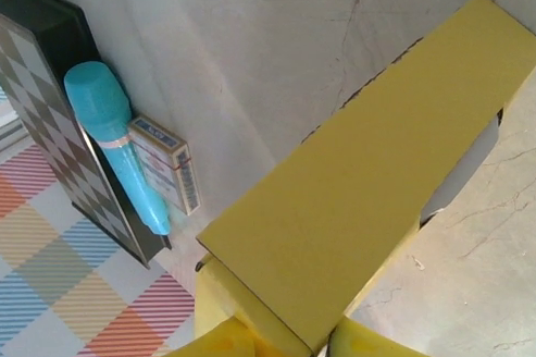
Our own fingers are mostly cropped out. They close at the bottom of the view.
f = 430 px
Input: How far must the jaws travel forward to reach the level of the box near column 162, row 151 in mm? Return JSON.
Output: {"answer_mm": 267}
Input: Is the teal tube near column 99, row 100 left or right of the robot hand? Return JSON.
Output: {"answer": "left"}
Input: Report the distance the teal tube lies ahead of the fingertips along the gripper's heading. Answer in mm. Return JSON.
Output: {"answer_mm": 275}
